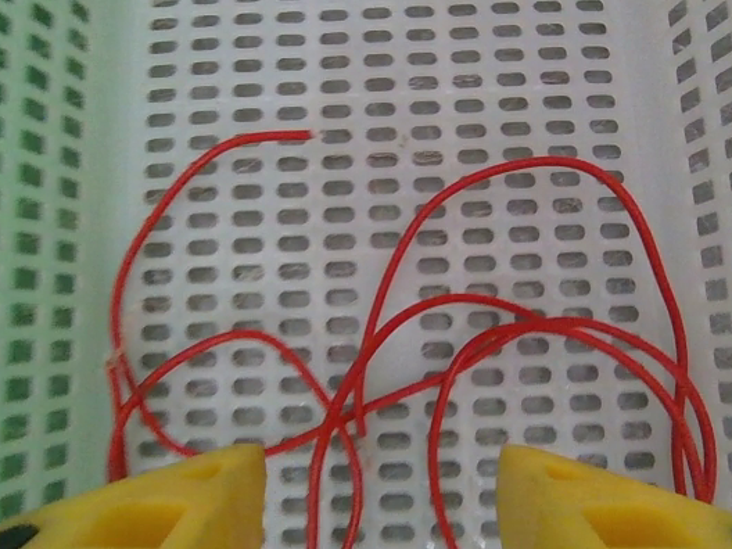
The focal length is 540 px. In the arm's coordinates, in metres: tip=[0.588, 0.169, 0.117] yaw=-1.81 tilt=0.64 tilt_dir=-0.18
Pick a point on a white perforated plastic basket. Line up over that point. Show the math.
White perforated plastic basket: pixel (96, 63)
Going straight down, the gripper lands at: (394, 422)
Gap right in the picture: about -0.100 m
Gap up in the picture: about 0.119 m
Picture right, in the arm's axes = (cos(yaw), sin(yaw)) = (cos(-1.81), sin(-1.81)) = (-0.237, -0.972)
Picture up, in the arm's axes = (-sin(yaw), cos(yaw)) = (0.972, -0.237)
Move = gap right * picture right + gap up * picture up = -0.100 * (-0.237, -0.972) + 0.119 * (0.972, -0.237) = (0.139, 0.069) m
Goal = tip + move = (0.588, 0.169) + (0.139, 0.069) = (0.727, 0.238) m
Distance to move = sqrt(0.139^2 + 0.069^2) = 0.155 m
Lined up to begin with (within 0.02 m)? 0.155 >= 0.02, so no
